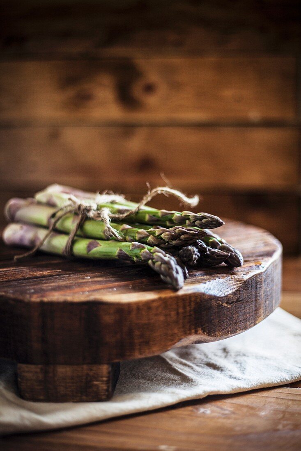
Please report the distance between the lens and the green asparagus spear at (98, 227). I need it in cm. 52.1 cm
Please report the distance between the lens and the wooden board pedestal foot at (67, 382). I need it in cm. 43.7 cm
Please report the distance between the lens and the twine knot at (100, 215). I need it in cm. 52.5 cm
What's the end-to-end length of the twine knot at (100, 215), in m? 0.157 m
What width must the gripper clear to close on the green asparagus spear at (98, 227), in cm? 1.3 cm
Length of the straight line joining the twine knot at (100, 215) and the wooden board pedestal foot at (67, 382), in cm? 14.4 cm
